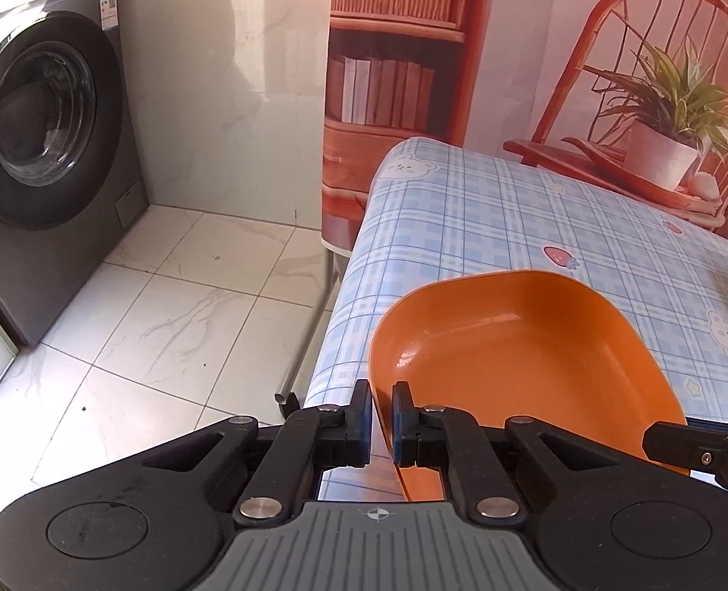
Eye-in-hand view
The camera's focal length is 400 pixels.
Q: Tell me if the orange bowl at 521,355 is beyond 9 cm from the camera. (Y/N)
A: Y
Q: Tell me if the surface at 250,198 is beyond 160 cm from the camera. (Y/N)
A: N
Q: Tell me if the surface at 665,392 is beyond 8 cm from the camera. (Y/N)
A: Y
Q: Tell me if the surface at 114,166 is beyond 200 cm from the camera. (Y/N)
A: N
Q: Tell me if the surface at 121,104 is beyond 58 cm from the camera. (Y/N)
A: Y
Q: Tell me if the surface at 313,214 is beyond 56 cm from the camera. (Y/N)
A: Y
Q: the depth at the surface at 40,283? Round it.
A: 73 cm
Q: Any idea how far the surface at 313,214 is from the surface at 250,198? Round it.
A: 19 cm
